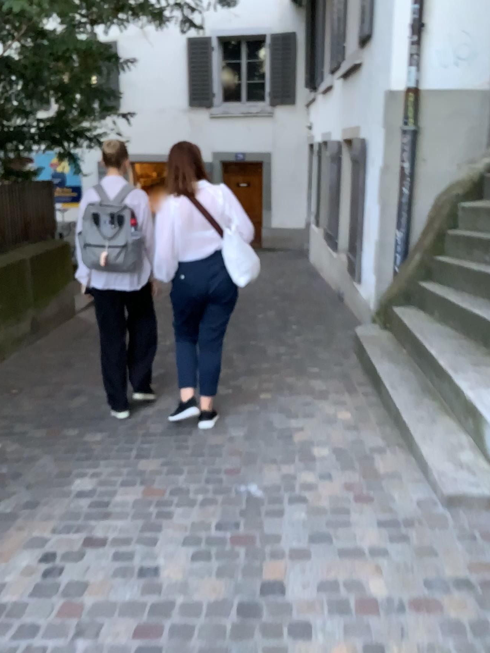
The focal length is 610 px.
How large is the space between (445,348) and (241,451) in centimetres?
153

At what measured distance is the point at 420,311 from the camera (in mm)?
4878

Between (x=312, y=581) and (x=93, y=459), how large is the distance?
5.08 ft

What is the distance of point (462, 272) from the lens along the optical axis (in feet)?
15.4

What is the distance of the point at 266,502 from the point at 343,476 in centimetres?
44

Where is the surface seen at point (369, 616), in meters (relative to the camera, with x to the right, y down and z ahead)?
(0.41, 0.96, 2.07)

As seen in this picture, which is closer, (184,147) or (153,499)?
(153,499)

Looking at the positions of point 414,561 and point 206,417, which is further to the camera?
point 206,417

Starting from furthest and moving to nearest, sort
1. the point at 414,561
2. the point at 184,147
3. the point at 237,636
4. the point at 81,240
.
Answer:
the point at 81,240
the point at 184,147
the point at 414,561
the point at 237,636

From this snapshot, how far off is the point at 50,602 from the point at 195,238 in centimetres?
195

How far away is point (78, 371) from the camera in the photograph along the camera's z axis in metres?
4.97

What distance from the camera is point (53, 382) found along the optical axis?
4707 millimetres

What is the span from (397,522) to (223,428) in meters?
1.37

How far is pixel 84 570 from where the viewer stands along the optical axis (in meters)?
2.38

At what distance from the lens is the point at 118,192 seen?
3.60 meters

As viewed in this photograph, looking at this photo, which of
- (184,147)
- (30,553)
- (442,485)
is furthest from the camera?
(184,147)

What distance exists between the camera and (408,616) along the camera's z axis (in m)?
2.07

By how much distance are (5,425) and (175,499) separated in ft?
5.17

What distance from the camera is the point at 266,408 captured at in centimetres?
402

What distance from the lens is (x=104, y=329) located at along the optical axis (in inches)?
153

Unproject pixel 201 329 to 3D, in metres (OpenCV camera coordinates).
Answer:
(-0.26, 0.01, 3.65)

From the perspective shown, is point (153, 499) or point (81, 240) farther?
point (81, 240)

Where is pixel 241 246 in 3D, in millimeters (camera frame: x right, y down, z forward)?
(-22, -447, 3415)
